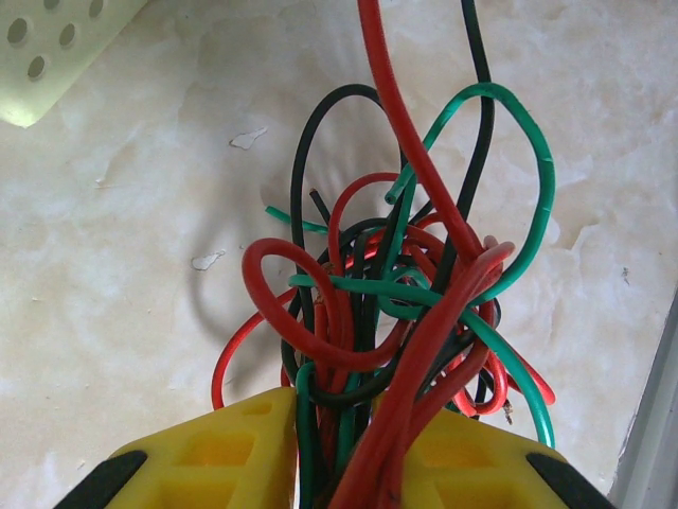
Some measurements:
Q1. Work out which of the table at (128, 265) and the spot at pixel (605, 115) is closer to the camera.
A) the table at (128, 265)
B) the spot at pixel (605, 115)
A1. A)

Q2. I need to know: is the spot at pixel (608, 421) nearer the camera than the spot at pixel (570, 160) is?
A) No
B) Yes
A2. B)

Q3. How much distance lies between the spot at pixel (605, 115) and the spot at pixel (570, 160), point to point?
A) 46 millimetres
B) 29 millimetres
A3. A)

